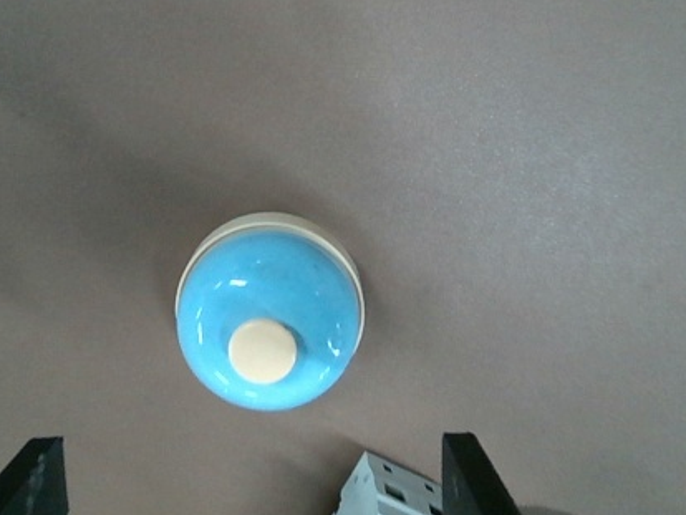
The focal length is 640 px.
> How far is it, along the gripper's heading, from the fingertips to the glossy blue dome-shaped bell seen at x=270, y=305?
2.7 cm.
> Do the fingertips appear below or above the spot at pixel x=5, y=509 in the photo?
Above.
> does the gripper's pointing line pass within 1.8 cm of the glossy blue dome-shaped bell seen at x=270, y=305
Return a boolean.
False
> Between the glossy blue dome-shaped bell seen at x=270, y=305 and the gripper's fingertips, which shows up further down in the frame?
The gripper's fingertips.
